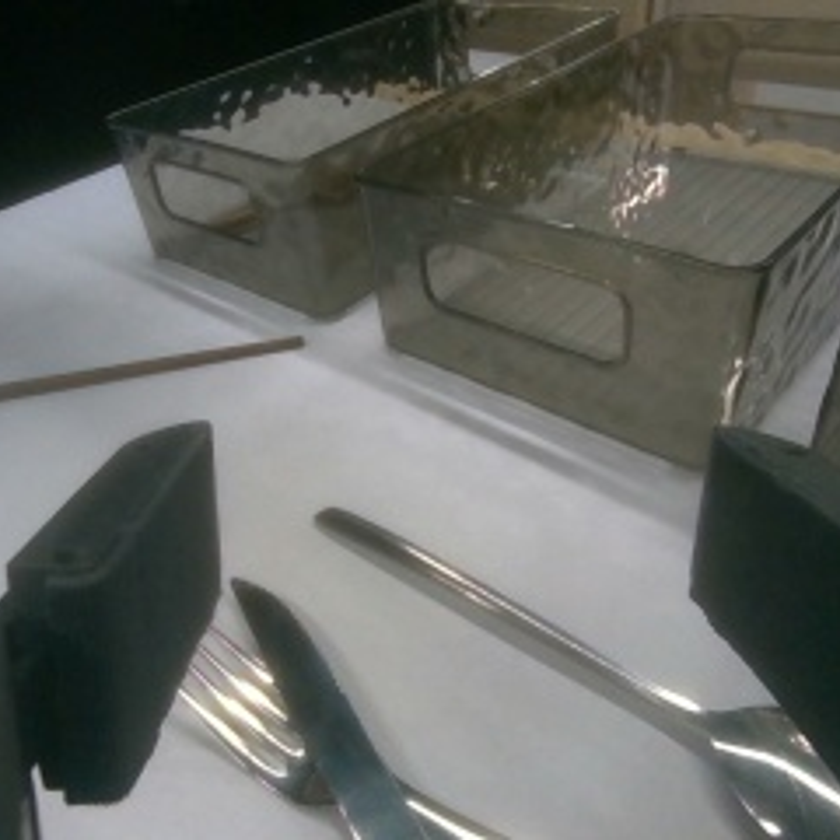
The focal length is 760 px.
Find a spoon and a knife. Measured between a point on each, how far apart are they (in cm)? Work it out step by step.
Spoon: at (750, 743), depth: about 18.1 cm
Knife: at (348, 764), depth: about 17.8 cm
Difference in the image plane: about 9.6 cm
Depth difference = 18.1 - 17.8 = 0.3 cm
Distance = sqrt(difference in the image plane^2 + depth difference^2) = sqrt(9.6^2 + 0.3^2) = 9.6 cm
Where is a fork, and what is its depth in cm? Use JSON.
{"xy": [225, 691], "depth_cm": 20.8}
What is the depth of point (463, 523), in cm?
24.7
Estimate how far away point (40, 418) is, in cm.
32.2
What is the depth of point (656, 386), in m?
0.24
